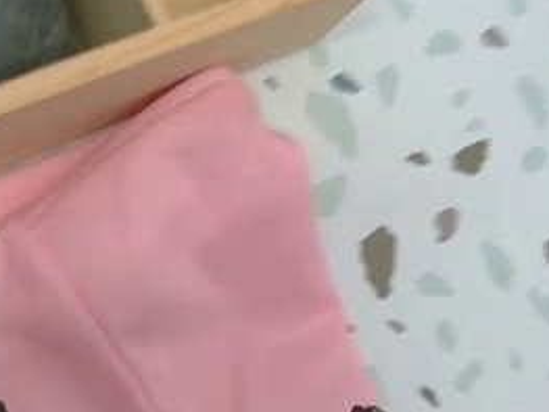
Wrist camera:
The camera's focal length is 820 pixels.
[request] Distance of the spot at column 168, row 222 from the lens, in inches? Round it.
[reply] 10
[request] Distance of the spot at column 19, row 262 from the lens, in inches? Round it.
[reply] 9
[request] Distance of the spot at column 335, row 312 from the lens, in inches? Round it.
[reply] 11
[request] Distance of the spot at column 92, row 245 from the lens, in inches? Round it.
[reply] 9
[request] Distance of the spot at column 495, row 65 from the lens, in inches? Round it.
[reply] 13
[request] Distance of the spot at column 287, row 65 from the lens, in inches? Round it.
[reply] 11
